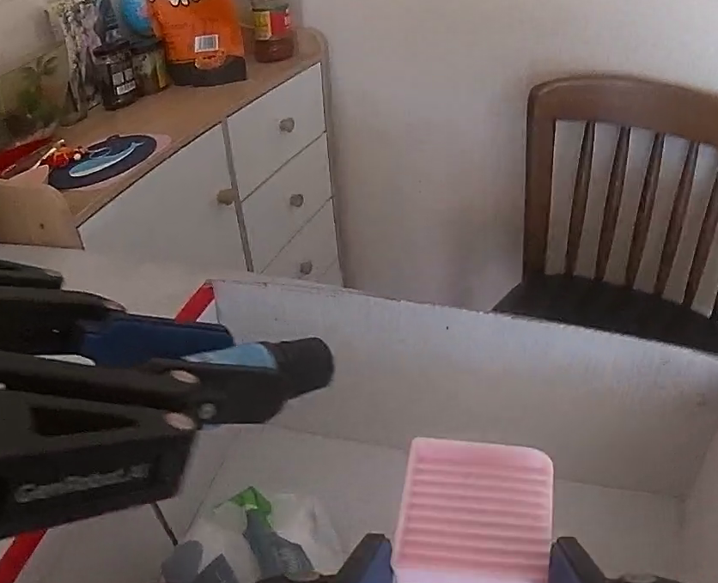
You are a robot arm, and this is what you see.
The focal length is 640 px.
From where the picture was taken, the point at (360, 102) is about 1.111 meters away.
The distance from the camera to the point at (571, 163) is 0.977 meters.
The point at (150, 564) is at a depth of 0.299 meters.
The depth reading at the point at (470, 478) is 0.154 meters.
